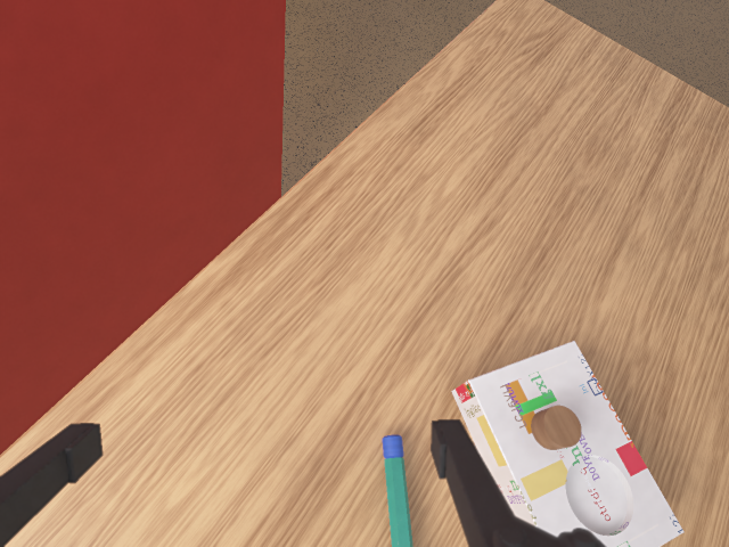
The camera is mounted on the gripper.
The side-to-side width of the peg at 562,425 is 0.7 in.
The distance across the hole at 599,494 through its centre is 1.4 in.
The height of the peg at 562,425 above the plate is 0.5 in.
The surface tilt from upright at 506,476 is 1 degree.
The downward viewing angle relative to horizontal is 61 degrees.
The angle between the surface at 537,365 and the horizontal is 0 degrees.
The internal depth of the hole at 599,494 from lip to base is 0.2 in.
